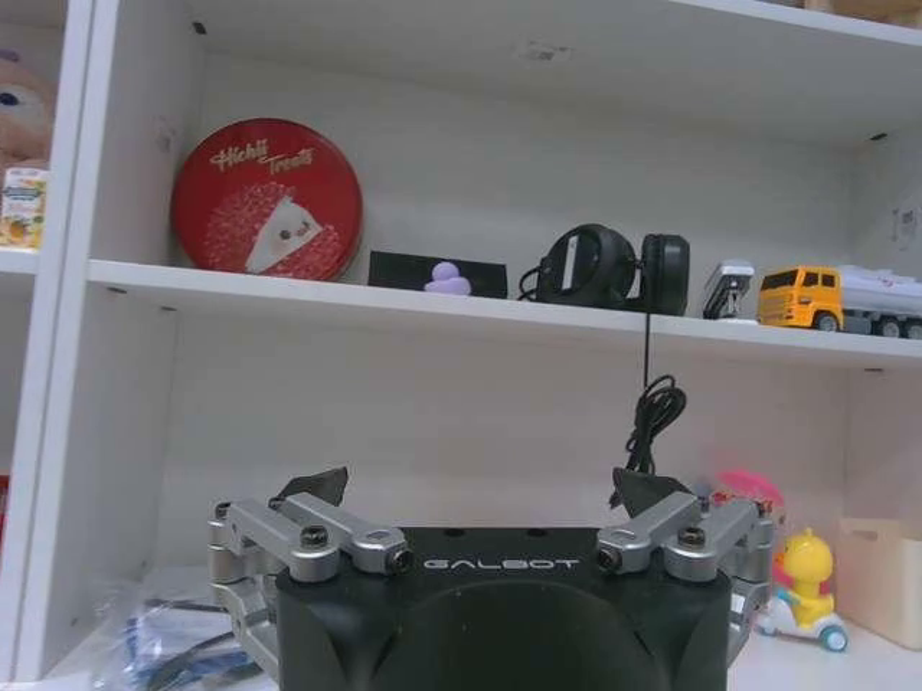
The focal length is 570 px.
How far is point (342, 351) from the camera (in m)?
0.730
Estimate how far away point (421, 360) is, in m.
0.745
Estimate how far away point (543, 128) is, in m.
0.790
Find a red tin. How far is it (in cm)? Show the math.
Position in the image: (267, 199)
Opposite edges: (173, 188), (361, 205)
Size in the image = sqrt((361 - 173)^2 + (205 - 188)^2) = 189 px
Physical size ≈ 21.5 cm
Depth = focal length * physical size / size in the image = 570 * 21.5 / 189 = 64.8 cm
